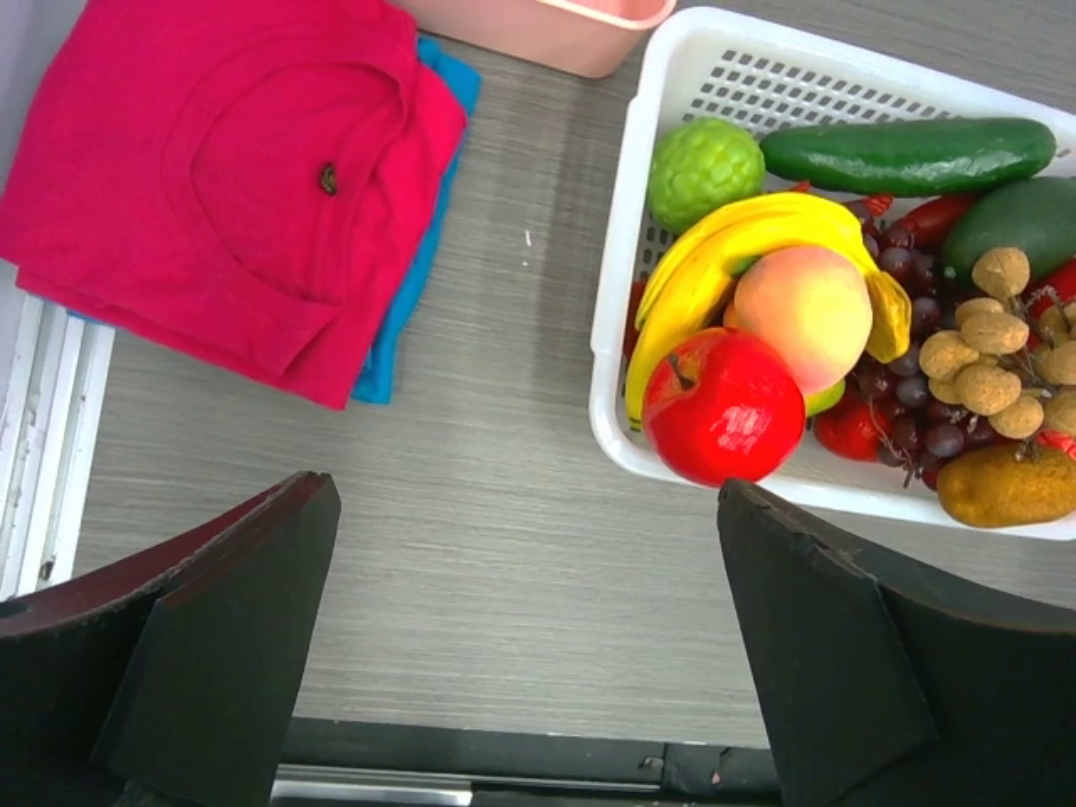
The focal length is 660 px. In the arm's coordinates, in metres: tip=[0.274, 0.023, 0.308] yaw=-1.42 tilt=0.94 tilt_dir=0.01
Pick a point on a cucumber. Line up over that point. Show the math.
Cucumber: at (908, 153)
Going straight down, the gripper lands at: (448, 457)
Offset right in the picture ≈ 0.270 m
Offset up in the picture ≈ 0.184 m
Picture right, in the arm's axes = (cos(yaw), sin(yaw)) = (cos(-1.42), sin(-1.42)) = (0.150, -0.989)
Picture up, in the arm's axes = (-sin(yaw), cos(yaw)) = (0.989, 0.150)
Move = offset right × picture right + offset up × picture up = 0.270 × (0.150, -0.989) + 0.184 × (0.989, 0.150) = (0.222, -0.239) m
New position = tip + move = (0.274, 0.023) + (0.222, -0.239) = (0.496, -0.216) m
Length of the move = √(0.222² + (-0.239)²) = 0.326 m
Lined up before moving (within 0.02 m)? 0.326 ≥ 0.02, so no
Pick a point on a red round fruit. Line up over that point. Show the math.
Red round fruit: at (725, 407)
Going straight down, the gripper lands at: (448, 457)
Offset right in the picture ≈ 0.114 m
Offset up in the picture ≈ 0.025 m
Picture right, in the arm's axes = (cos(yaw), sin(yaw)) = (cos(-1.42), sin(-1.42)) = (0.150, -0.989)
Picture up, in the arm's axes = (-sin(yaw), cos(yaw)) = (0.989, 0.150)
Move = offset right × picture right + offset up × picture up = 0.114 × (0.150, -0.989) + 0.025 × (0.989, 0.150) = (0.042, -0.109) m
New position = tip + move = (0.274, 0.023) + (0.042, -0.109) = (0.316, -0.086) m
Length of the move = √(0.042² + (-0.109)²) = 0.117 m
Lined up before moving (within 0.02 m)? 0.117 ≥ 0.02, so no
